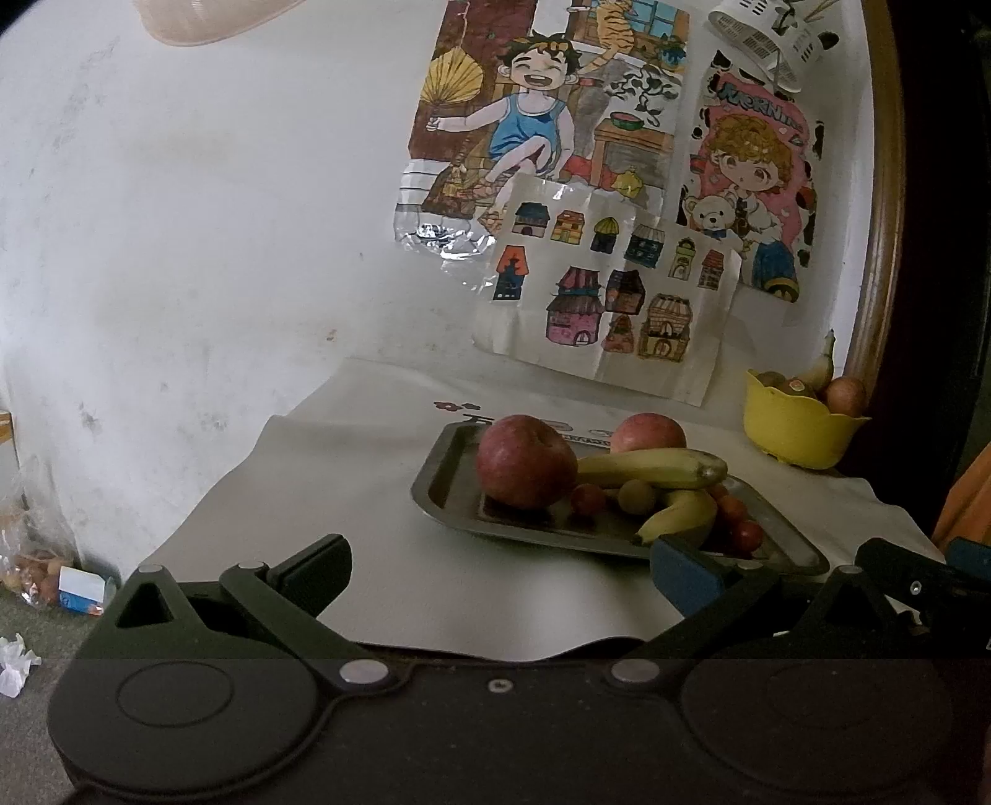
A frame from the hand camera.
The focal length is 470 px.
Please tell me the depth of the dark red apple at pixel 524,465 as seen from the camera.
About 297 millimeters
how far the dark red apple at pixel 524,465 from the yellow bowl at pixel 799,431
About 444 millimeters
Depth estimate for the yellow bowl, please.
About 523 millimeters
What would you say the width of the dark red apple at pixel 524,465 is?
About 69 millimeters
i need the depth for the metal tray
About 316 millimeters
